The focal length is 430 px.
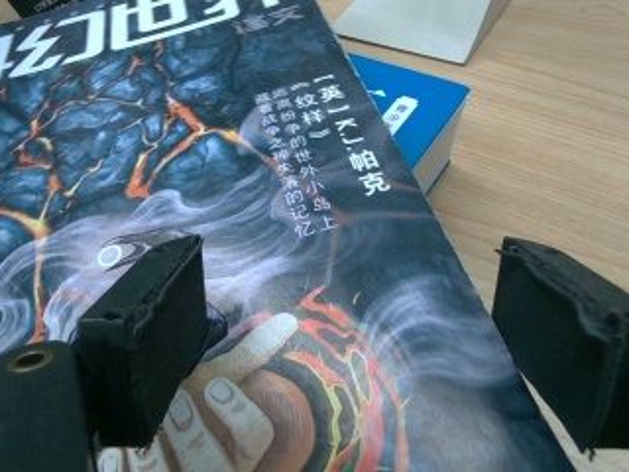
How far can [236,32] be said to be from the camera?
17.2 cm

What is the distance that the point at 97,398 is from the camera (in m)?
0.061

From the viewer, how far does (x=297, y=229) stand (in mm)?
100

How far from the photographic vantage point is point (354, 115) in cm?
12.6

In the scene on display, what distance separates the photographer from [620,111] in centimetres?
18.7

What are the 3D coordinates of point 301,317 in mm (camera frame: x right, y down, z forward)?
(-3, 17, 88)

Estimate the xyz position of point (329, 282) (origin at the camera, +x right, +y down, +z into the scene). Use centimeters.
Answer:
(0.3, 1.0, 9.1)

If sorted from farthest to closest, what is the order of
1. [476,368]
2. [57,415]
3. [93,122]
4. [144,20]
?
[144,20]
[93,122]
[476,368]
[57,415]

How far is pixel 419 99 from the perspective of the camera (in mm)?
151

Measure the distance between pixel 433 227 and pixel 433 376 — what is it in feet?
0.109

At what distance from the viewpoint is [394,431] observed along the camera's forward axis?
0.244ft

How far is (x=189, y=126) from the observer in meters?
0.137

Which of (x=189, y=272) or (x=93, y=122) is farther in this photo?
(x=93, y=122)

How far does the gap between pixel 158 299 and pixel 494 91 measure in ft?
0.640

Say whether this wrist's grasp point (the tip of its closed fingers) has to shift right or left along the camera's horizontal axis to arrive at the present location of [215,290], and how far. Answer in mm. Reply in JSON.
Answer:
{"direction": "left", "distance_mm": 30}

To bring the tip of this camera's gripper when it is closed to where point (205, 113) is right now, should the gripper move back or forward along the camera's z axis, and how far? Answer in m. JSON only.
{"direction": "forward", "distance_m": 0.028}

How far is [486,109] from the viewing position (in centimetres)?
20.0

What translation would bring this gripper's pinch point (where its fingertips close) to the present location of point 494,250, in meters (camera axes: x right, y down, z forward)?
(0.059, -0.001, 0.048)

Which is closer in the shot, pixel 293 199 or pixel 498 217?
pixel 293 199

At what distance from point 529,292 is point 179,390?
7.0 cm

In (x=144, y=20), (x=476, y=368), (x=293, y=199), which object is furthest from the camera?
(x=144, y=20)

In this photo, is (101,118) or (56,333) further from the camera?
(101,118)

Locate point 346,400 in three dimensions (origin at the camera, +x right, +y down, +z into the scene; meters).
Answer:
(0.006, 0.030, 0.079)

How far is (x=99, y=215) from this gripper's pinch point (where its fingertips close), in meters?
0.068

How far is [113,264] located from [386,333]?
0.067 meters

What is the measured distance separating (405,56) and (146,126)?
0.494 ft

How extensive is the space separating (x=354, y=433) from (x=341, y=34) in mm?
231
